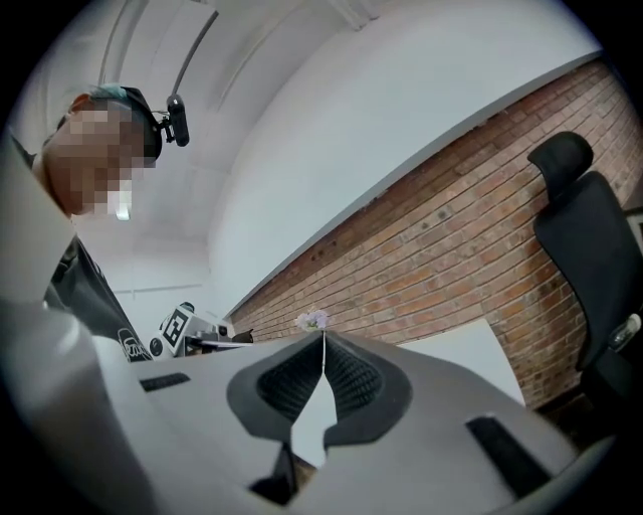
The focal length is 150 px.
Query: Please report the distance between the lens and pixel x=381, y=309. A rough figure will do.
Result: 706 mm
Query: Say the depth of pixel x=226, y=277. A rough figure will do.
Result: 1812 mm
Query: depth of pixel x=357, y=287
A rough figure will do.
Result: 795 mm
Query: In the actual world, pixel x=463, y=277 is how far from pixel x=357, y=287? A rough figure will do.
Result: 502 mm
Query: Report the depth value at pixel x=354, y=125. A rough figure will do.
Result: 616 mm
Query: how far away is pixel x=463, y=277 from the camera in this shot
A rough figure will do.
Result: 474 mm
